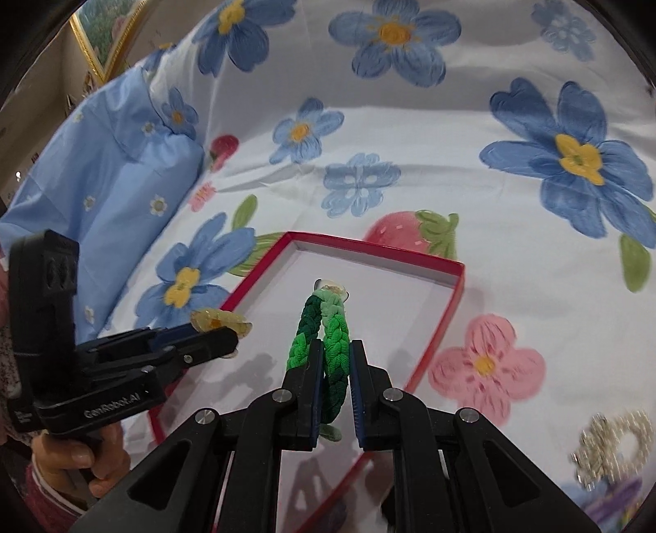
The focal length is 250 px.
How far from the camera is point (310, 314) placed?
14.3 centimetres

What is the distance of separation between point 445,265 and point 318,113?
1.104 feet

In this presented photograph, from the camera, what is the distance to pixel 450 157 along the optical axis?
252 millimetres

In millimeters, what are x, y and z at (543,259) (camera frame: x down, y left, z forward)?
(-18, -175, 156)

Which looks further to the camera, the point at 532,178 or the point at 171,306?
the point at 171,306

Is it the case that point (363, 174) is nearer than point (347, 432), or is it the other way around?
point (347, 432)

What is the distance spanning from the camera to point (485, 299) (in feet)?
0.56

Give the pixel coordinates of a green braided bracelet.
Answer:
(332, 328)

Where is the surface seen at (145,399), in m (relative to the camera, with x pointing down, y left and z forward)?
(0.054, 0.086, 0.082)

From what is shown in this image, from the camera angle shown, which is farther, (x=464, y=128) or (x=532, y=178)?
(x=464, y=128)

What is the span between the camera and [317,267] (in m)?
0.27

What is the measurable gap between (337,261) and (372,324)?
86 mm

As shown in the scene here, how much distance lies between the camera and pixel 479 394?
0.14m

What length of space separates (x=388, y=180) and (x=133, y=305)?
51.4cm

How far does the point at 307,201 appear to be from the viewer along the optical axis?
344 mm

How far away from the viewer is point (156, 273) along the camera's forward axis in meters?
0.41

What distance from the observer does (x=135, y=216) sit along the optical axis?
44.6 centimetres

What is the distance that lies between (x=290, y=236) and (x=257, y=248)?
2.13 inches
